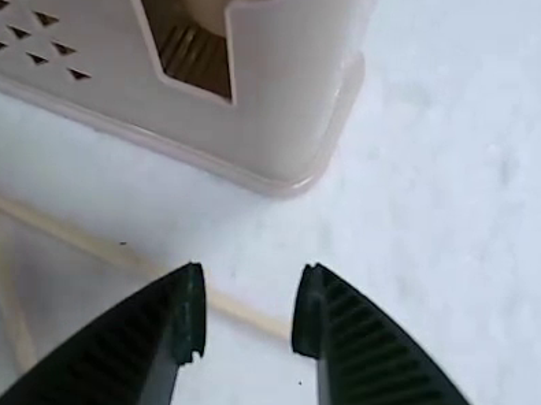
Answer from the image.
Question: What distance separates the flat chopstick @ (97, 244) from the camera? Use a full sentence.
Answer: The z-distance from the camera to the flat chopstick @ (97, 244) is 22 centimeters.

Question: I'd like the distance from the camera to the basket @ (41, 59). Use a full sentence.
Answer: The z-distance from the camera to the basket @ (41, 59) is 20 centimeters.

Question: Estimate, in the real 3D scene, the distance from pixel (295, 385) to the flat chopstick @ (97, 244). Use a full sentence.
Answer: Pixel (295, 385) and the flat chopstick @ (97, 244) are 8 centimeters apart.

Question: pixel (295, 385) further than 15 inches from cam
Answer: No.

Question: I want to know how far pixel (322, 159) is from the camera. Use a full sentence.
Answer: Pixel (322, 159) has a depth from the camera of 22 centimeters.

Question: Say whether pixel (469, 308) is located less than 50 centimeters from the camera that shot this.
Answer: Yes.

